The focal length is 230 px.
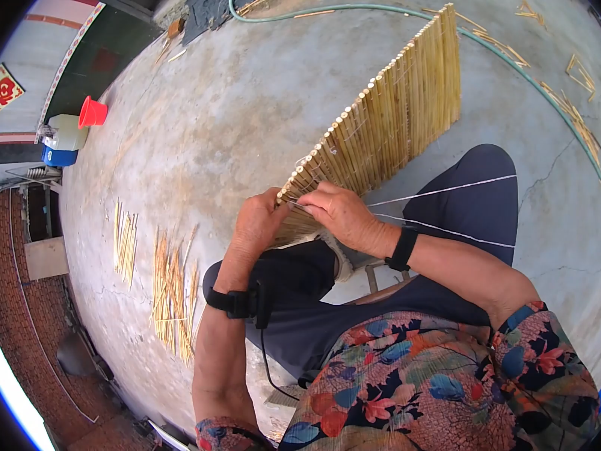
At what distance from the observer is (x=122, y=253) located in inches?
52.80

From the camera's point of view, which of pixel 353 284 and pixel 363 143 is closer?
pixel 363 143

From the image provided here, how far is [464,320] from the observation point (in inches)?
10.56

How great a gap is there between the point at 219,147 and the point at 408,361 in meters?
0.92

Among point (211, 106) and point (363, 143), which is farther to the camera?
point (211, 106)

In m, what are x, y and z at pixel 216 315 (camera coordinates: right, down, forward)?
(-0.109, 0.114, 0.267)

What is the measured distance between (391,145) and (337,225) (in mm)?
315

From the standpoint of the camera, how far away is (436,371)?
17.3 cm

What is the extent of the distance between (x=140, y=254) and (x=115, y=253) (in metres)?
0.48

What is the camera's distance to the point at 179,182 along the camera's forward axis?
97.0 centimetres

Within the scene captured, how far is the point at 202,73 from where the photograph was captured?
33.52 inches

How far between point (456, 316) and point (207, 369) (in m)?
0.36

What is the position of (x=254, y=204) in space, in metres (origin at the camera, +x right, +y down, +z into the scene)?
(-0.064, -0.029, 0.318)

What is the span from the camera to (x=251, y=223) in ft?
1.01

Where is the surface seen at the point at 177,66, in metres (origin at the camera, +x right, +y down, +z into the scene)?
(-0.686, -0.858, 0.907)

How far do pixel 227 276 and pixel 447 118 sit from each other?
0.69m

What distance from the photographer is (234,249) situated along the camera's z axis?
1.002 feet

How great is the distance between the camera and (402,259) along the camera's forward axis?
0.27 m

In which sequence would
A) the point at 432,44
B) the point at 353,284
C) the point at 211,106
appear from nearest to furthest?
the point at 432,44, the point at 353,284, the point at 211,106

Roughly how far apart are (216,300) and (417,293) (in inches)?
12.46

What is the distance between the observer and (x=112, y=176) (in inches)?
50.45

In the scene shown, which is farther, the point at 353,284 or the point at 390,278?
the point at 353,284

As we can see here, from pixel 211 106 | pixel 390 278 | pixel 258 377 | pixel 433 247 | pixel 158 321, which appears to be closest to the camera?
pixel 433 247
